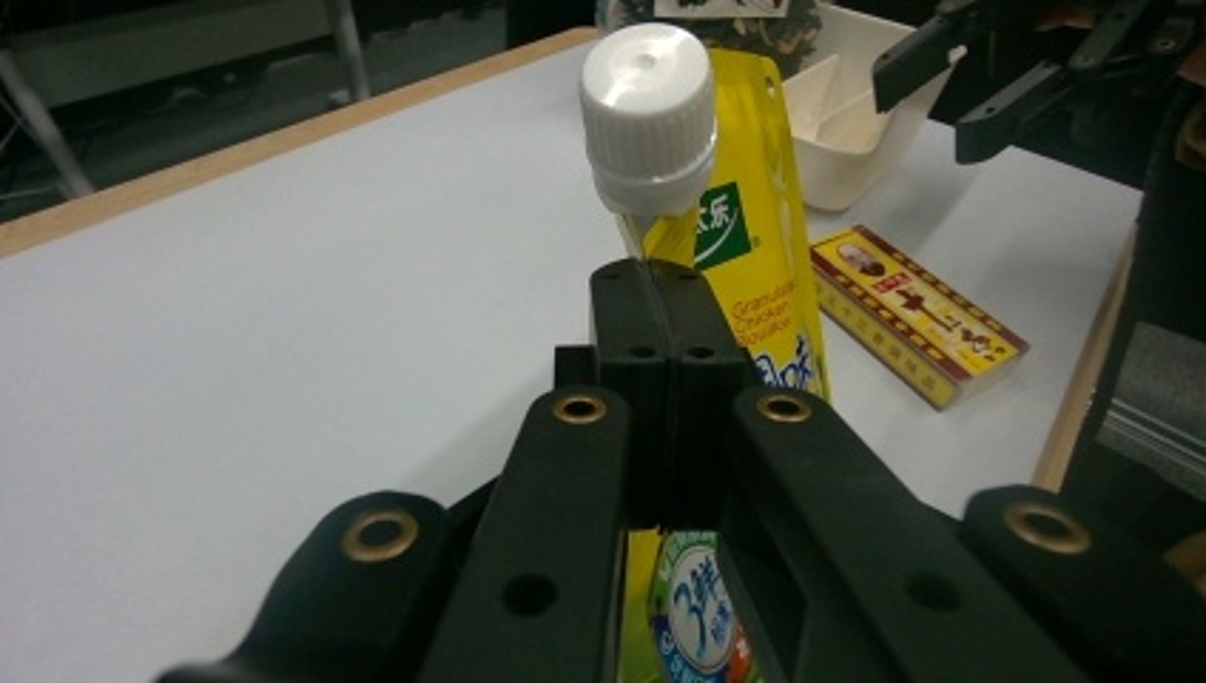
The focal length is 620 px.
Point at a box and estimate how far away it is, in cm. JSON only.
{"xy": [942, 345], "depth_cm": 31.4}
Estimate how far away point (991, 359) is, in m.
0.310
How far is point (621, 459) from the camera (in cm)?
6.9
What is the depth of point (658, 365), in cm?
8.6
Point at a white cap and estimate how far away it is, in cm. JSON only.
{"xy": [647, 69], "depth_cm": 10.7}
